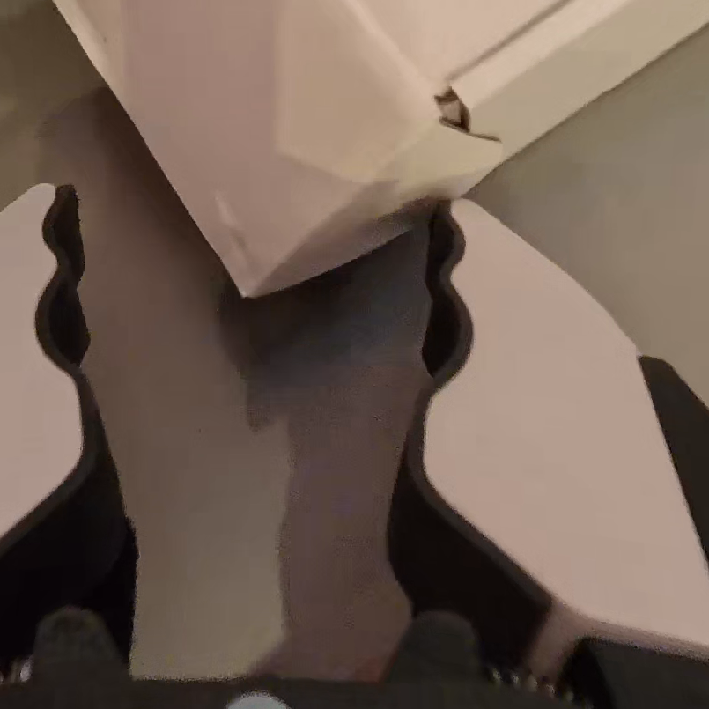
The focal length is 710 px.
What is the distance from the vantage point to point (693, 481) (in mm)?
81

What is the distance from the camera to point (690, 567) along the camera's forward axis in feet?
0.24

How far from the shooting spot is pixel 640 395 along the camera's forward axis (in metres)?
0.09

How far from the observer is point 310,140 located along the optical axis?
11.3 cm

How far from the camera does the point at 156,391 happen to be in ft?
0.55

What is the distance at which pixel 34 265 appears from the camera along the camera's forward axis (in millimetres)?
96

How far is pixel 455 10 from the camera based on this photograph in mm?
102

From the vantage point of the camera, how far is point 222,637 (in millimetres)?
167

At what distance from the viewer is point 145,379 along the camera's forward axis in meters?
0.17
